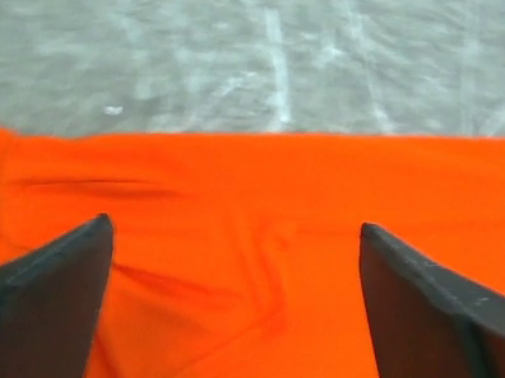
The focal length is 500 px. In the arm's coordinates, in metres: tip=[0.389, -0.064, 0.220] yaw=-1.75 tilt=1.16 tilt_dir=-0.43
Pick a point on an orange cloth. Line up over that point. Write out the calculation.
Orange cloth: at (231, 365)
Where the gripper would land: (85, 256)
Offset right in the image: about 0.109 m
Offset up in the image: about -0.075 m
Image right, in the arm's axes = (cos(yaw), sin(yaw)) = (cos(-1.75), sin(-1.75)) = (-0.178, -0.984)
Image up, in the arm's axes = (-sin(yaw), cos(yaw)) = (0.984, -0.178)
Move = offset right * image right + offset up * image up = 0.109 * (-0.178, -0.984) + (-0.075) * (0.984, -0.178) = (-0.093, -0.094) m
New position = tip + move = (0.389, -0.064) + (-0.093, -0.094) = (0.296, -0.158) m
Distance to move = sqrt((-0.093)^2 + (-0.094)^2) = 0.132 m
Already lined up (within 0.02 m)? 0.132 >= 0.02, so no
